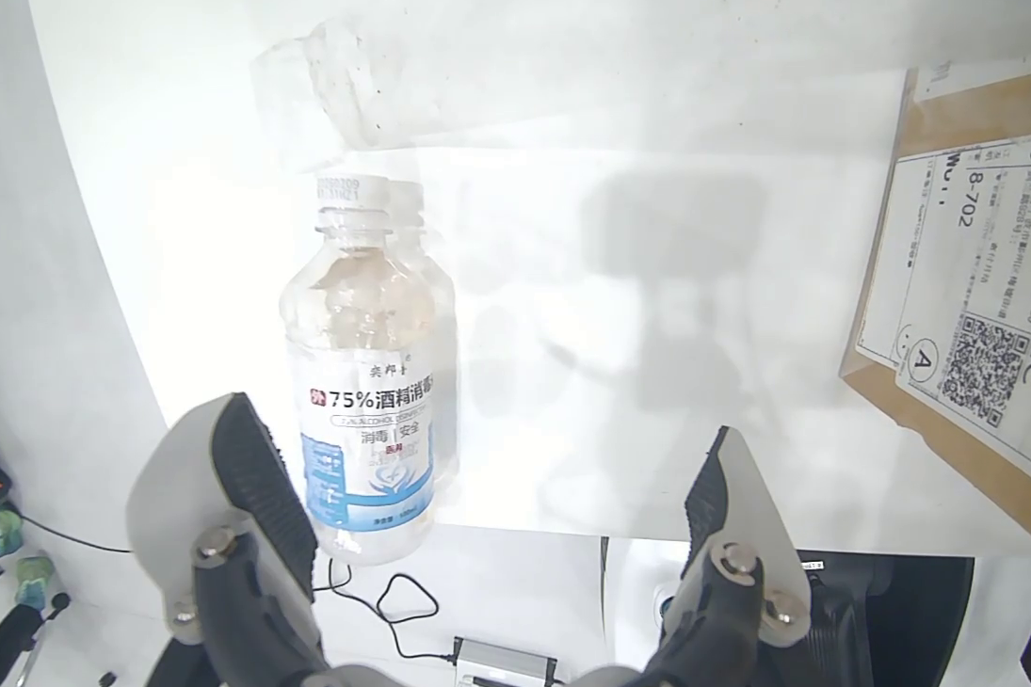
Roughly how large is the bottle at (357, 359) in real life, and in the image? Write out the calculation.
Actual size ≈ 17.7 cm
Opposite edges: (357, 175), (357, 564)
Apparent size = 564 - 175 = 389 px
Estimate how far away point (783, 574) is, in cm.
8.7
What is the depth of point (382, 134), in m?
0.195
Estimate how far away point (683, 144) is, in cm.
17.6
